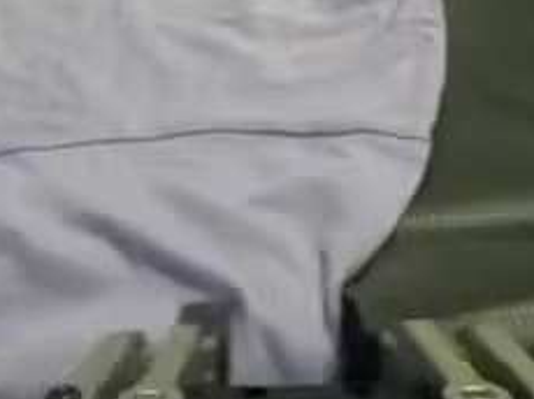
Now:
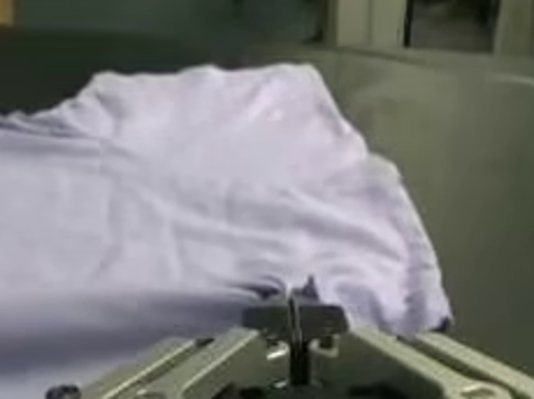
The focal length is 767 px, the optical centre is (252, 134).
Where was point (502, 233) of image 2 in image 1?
out of view
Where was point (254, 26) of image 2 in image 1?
out of view
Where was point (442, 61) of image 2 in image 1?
out of view
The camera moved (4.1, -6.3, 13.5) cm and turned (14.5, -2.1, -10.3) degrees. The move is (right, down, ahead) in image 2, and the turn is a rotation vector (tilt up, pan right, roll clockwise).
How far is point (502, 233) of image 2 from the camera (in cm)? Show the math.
In image 1: out of view, so can't triangulate
Depth ≈ 36.1 cm
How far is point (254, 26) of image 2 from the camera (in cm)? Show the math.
In image 1: out of view, so can't triangulate
Depth ≈ 316.8 cm
